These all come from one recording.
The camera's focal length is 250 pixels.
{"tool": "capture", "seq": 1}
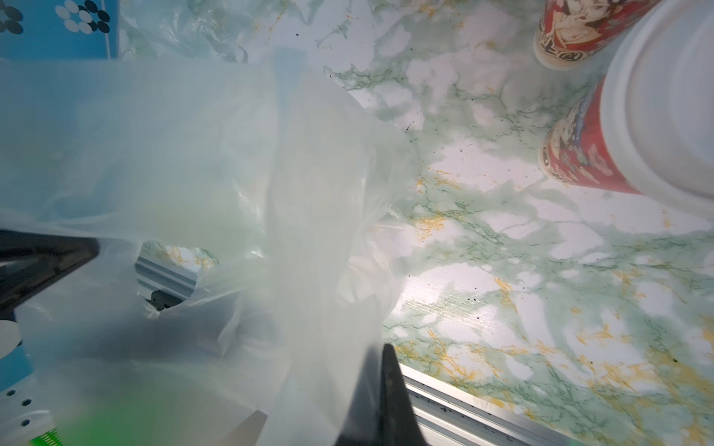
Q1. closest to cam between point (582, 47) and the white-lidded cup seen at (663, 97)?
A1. the white-lidded cup seen at (663, 97)

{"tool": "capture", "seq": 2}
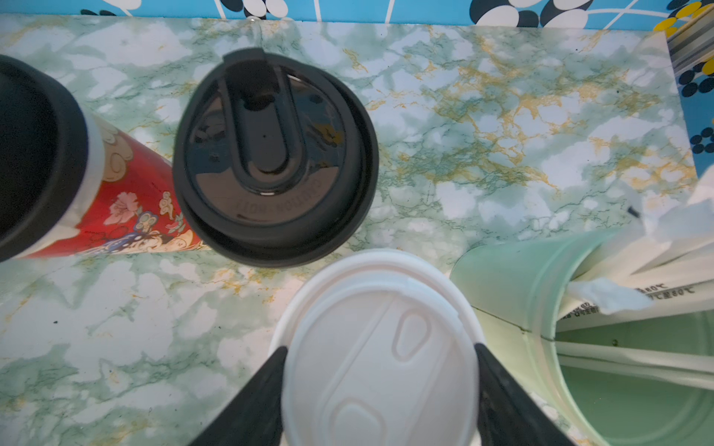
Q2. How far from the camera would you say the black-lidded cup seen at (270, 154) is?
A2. ~9.7 cm

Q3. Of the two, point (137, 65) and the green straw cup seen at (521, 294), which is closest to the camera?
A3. the green straw cup seen at (521, 294)

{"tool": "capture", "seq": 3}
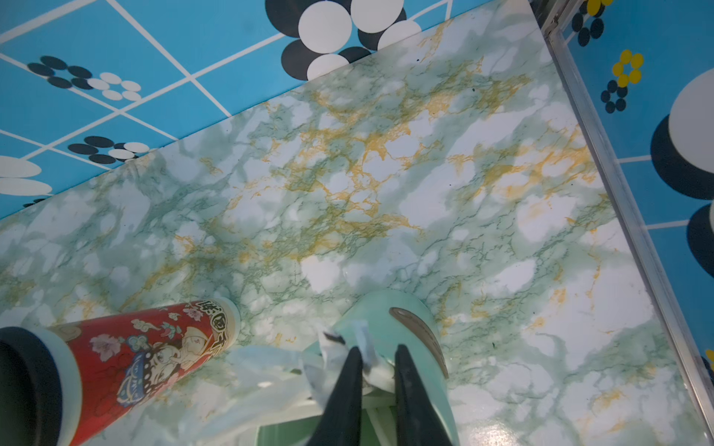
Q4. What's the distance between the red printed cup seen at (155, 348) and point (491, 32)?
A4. ~43.1 cm

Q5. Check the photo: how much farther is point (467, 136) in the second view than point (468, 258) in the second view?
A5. ~4.5 cm

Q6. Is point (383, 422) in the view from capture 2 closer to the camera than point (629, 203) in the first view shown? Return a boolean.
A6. true

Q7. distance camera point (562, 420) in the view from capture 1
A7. ~26.7 cm

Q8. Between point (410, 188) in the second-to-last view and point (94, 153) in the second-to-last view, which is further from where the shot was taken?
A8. point (410, 188) in the second-to-last view

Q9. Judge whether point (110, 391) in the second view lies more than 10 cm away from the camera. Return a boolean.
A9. true

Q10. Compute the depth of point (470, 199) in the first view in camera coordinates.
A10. ~27.7 cm

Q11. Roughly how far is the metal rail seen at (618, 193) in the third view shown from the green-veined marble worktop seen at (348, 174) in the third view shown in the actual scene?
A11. ~29.3 cm

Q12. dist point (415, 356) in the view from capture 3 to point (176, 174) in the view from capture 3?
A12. ~37.0 cm

